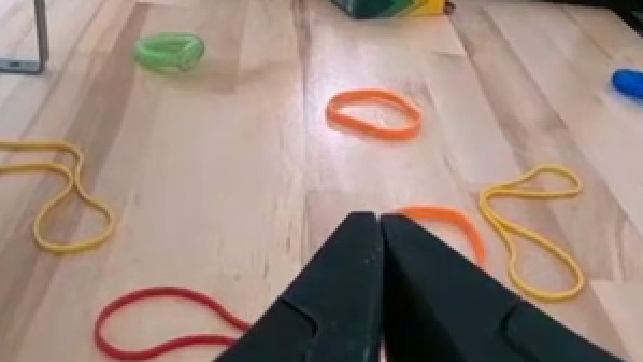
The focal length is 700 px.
Looking at the point at x=291, y=22 and the point at x=284, y=188, what sits nearer the lens is the point at x=284, y=188.
The point at x=216, y=102 appears at a camera distance of 45.2 cm.
Measured from the camera, the farther of the point at x=56, y=322 and the point at x=424, y=298 is the point at x=56, y=322.
The vector from the point at x=153, y=82 to the point at x=216, y=102 has a length of 4.8 cm.
The camera sees the point at x=153, y=82 at a depth of 46.4 cm.
Looking through the camera, the point at x=424, y=311 is about 7.7 cm away.
